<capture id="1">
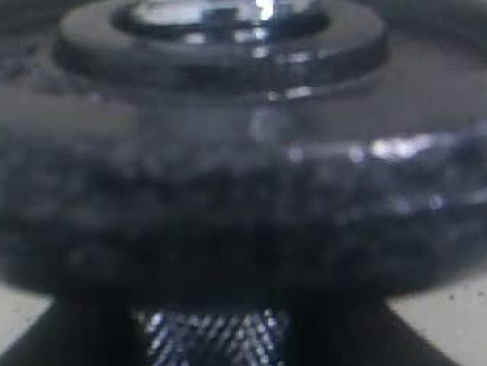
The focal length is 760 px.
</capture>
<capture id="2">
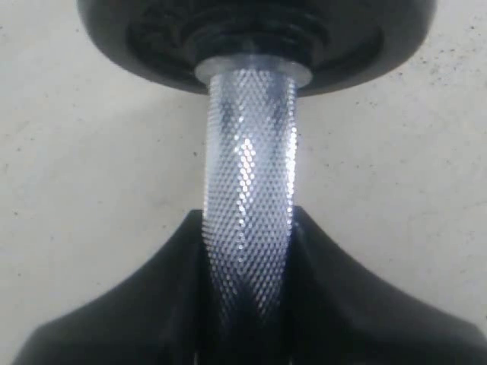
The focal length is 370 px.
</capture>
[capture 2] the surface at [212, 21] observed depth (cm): 8.5
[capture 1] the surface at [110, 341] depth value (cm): 9.4
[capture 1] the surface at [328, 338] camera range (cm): 9.0
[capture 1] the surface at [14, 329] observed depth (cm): 16.0
